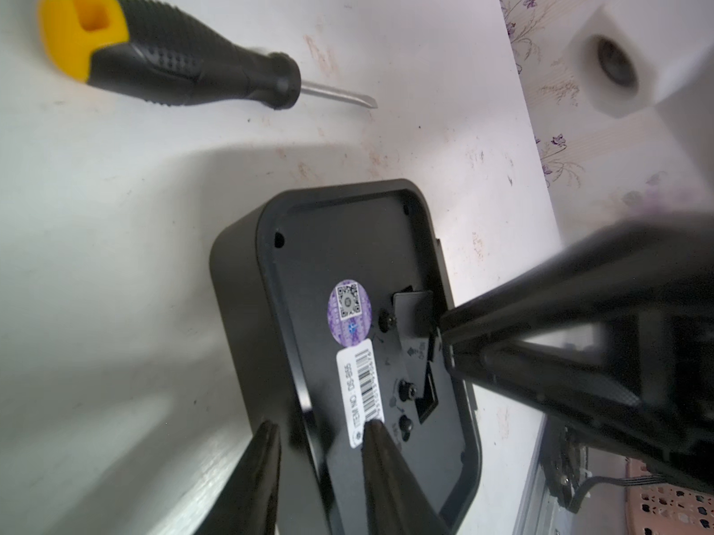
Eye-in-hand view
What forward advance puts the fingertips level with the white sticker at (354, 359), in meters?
0.018 meters
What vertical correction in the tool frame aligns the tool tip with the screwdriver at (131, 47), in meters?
up: 0.100 meters
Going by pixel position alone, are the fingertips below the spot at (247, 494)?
no
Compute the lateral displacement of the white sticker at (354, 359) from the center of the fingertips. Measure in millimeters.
right: 11 millimeters
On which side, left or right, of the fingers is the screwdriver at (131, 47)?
left
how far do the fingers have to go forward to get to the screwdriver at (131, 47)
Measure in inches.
1.4 inches
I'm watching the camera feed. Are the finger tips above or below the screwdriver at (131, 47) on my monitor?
below
